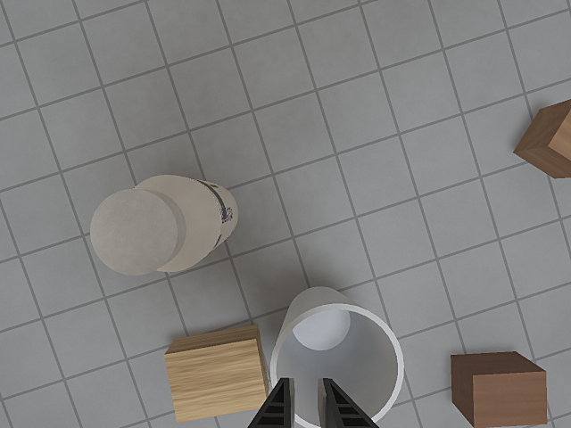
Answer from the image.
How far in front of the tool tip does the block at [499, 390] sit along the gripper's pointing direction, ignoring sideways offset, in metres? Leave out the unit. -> 0.088
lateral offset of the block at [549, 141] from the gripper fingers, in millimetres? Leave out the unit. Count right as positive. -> +154
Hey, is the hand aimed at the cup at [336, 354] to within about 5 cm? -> Yes.
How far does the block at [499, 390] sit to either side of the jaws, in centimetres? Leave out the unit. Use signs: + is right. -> +12.8
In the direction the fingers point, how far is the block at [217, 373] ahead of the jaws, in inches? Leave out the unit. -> 3.5
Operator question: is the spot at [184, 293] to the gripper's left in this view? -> Yes.
